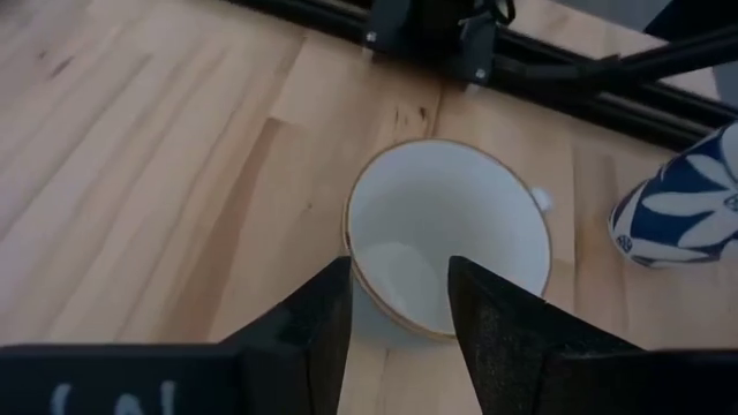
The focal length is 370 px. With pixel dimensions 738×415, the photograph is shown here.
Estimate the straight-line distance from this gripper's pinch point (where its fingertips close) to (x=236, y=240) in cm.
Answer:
18.4

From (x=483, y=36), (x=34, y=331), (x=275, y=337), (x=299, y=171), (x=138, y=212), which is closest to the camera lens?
(x=275, y=337)

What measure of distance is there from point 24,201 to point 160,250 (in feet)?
0.306

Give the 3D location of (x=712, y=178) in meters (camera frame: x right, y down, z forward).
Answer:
(0.220, -0.022, 0.238)

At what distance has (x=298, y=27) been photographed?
0.364m

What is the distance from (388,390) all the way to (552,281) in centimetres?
15.8

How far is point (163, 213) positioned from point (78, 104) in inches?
4.56

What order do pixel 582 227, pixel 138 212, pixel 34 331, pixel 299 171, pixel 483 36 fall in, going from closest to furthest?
pixel 34 331 < pixel 138 212 < pixel 299 171 < pixel 582 227 < pixel 483 36

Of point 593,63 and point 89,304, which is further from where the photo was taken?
point 593,63

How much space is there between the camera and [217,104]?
1.006ft

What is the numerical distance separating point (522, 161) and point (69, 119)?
0.372 meters

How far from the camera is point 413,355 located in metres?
0.251

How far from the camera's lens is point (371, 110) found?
33.7 centimetres

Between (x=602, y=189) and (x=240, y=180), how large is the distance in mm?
324

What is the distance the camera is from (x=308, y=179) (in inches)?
11.55

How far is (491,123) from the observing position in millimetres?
358

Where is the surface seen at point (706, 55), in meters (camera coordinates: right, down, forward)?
(0.268, -0.124, 0.296)

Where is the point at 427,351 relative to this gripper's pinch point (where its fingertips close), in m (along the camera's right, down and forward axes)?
(0.028, 0.076, 0.144)

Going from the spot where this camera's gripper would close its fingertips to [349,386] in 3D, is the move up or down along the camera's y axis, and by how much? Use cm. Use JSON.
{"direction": "down", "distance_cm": 9.1}

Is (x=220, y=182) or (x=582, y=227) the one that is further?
(x=582, y=227)

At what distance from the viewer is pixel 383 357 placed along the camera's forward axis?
0.809 ft

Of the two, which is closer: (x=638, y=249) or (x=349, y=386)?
(x=349, y=386)

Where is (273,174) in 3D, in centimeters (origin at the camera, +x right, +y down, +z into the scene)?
(-7.5, -2.8, 28.9)

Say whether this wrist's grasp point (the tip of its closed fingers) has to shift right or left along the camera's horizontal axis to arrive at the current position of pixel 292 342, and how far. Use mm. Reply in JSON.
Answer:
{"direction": "left", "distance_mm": 23}

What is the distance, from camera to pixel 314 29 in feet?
1.201

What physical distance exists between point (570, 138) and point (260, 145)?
0.297m

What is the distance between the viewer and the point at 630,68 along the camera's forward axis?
32.5 cm
